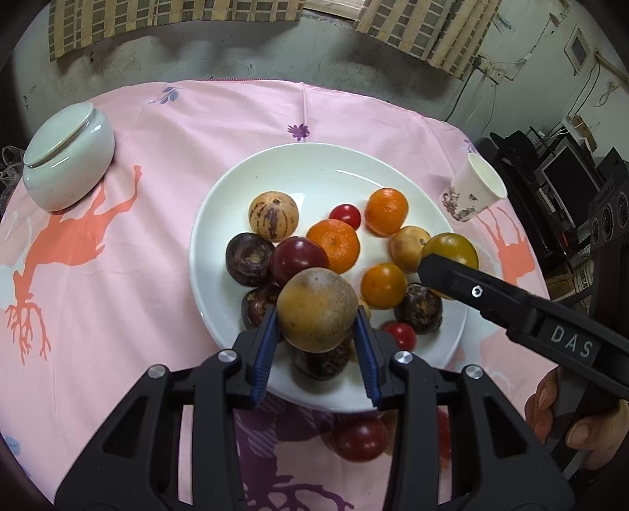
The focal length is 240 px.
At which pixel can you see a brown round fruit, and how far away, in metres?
(317,311), 0.109 metres

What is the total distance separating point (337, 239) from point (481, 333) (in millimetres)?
209

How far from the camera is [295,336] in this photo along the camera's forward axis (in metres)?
0.111

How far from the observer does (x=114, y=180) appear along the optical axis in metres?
0.196

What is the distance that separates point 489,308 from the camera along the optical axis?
8.8 centimetres

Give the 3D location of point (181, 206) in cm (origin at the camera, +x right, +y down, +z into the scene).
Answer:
(-12.7, -4.2, 20.3)

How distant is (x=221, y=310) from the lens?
155mm

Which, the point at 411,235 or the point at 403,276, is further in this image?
the point at 411,235

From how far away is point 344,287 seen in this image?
0.383 feet

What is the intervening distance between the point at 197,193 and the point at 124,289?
11.7cm

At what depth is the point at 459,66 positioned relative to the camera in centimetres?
54.3

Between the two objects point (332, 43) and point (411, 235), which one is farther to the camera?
point (332, 43)

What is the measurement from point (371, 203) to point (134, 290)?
8.85 inches

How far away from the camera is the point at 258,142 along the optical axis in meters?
0.264

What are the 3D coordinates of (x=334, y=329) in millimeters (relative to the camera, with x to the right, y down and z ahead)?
(10, 37, 109)

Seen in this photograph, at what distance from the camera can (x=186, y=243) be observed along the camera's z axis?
188 millimetres

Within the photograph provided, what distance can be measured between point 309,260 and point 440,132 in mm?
441

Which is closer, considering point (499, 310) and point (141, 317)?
point (499, 310)
